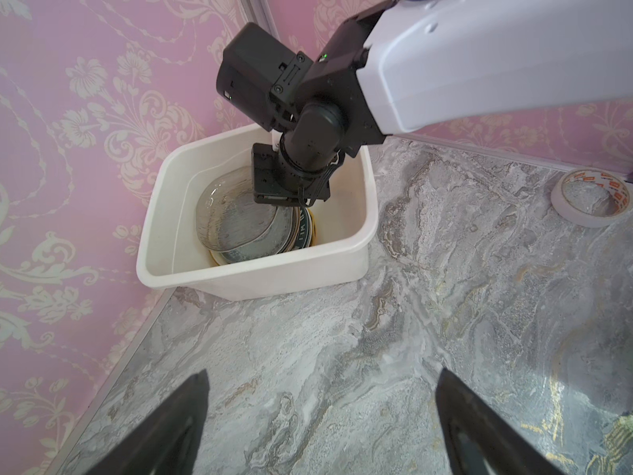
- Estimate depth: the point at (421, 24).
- 142 millimetres
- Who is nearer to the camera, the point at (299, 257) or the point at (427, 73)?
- The point at (427, 73)
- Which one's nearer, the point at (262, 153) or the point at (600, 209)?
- The point at (262, 153)
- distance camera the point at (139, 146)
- 446 millimetres
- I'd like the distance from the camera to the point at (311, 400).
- 406 millimetres
